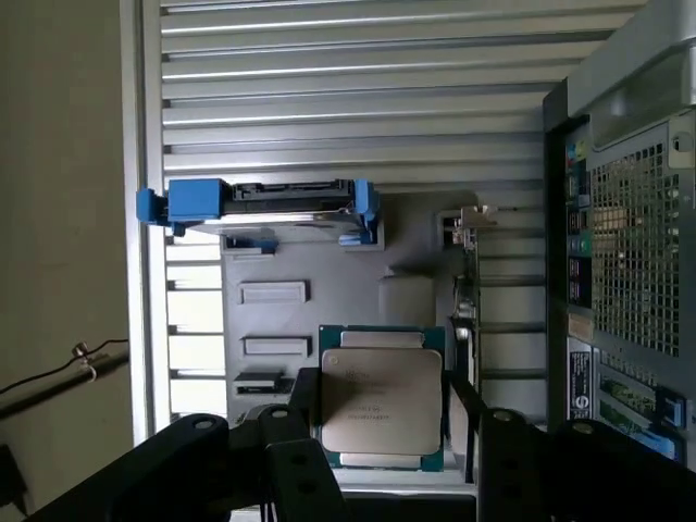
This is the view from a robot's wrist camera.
- the cpu seen at (381, 404) z distance from camera: 13.6 cm
- distance from pixel (575, 145) to pixel (604, 131): 3.6 cm
- pixel (575, 145) or pixel (663, 350) farther away: Pixel (575, 145)
- camera-to-pixel (206, 107) distance: 37.0 cm
